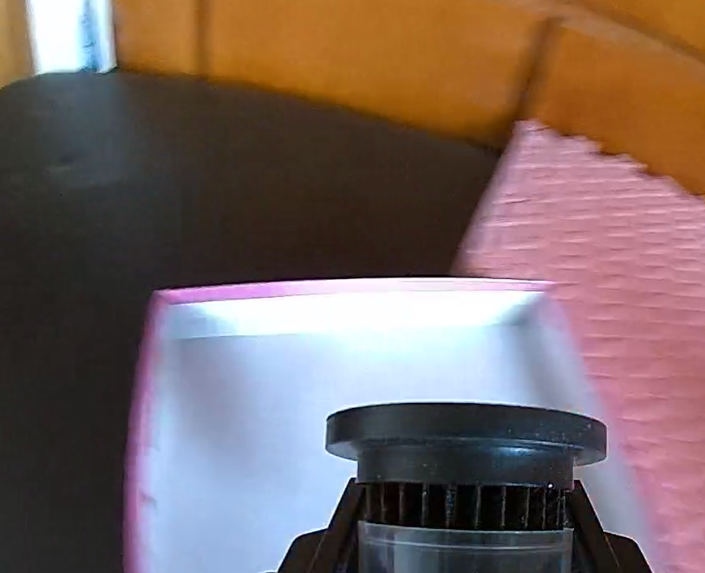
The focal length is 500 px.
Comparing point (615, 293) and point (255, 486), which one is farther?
point (615, 293)

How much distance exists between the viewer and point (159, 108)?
48.7 centimetres

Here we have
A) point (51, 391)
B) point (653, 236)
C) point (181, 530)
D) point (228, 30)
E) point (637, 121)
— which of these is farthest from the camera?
point (228, 30)

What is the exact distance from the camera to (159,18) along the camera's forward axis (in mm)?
543

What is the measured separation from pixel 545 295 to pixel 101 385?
0.242 metres

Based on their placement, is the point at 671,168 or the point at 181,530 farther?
the point at 671,168

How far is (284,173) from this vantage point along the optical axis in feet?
1.289

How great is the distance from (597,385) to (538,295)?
0.057 metres

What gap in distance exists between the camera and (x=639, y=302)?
27.1 cm

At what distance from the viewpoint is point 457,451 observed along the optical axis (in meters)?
0.082

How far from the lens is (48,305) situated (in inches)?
11.73

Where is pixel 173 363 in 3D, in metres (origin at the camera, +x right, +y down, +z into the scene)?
(-0.079, 0.031, 0.209)

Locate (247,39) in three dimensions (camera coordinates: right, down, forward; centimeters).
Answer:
(-13.1, -28.0, 51.4)

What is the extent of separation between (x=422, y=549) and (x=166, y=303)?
6.58 inches

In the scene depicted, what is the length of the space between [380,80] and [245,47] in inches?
6.68

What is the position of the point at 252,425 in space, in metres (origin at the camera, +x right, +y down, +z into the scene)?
(-0.043, 0.056, 0.201)

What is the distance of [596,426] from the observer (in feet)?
0.277

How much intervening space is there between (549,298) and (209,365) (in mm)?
161

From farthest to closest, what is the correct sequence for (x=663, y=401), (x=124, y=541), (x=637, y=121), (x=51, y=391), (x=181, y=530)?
(x=637, y=121)
(x=51, y=391)
(x=663, y=401)
(x=124, y=541)
(x=181, y=530)

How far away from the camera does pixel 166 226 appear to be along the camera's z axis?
0.348m

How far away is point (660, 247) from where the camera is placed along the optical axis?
0.309 m

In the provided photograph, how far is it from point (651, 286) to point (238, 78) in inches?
19.50
